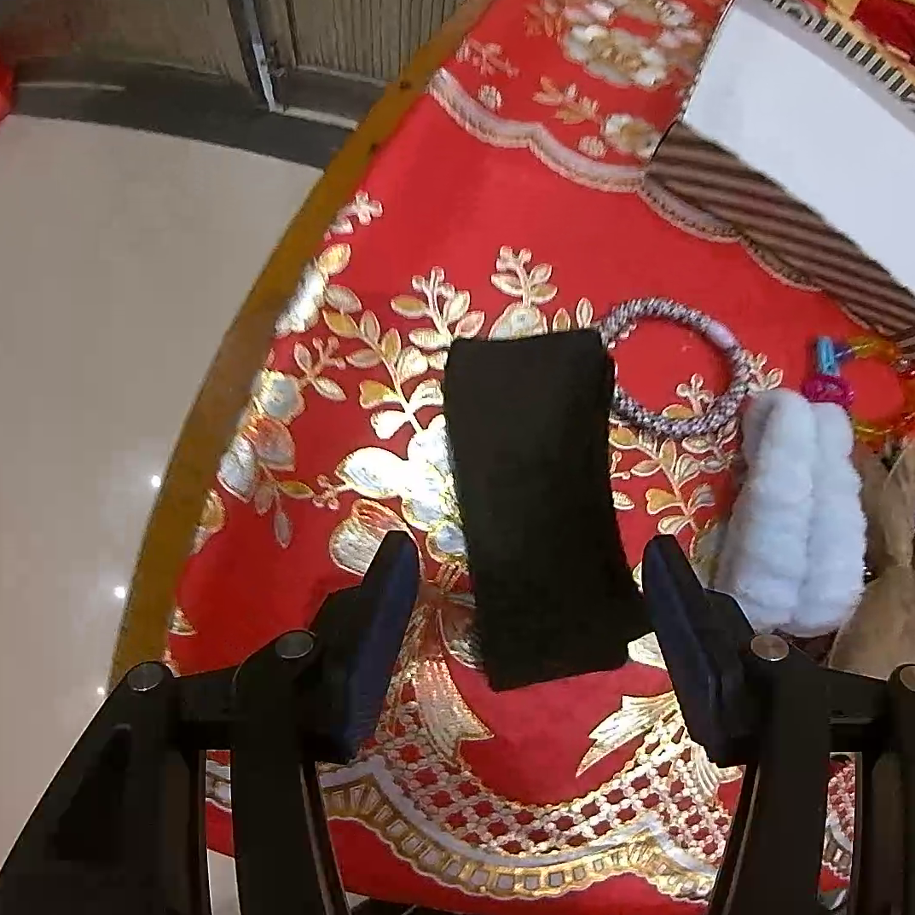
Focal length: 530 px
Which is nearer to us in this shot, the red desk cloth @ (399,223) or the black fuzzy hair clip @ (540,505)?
The black fuzzy hair clip
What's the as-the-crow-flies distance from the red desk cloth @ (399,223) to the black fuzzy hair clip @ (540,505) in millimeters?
109 millimeters
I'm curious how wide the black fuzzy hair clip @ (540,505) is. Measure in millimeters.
44 millimeters
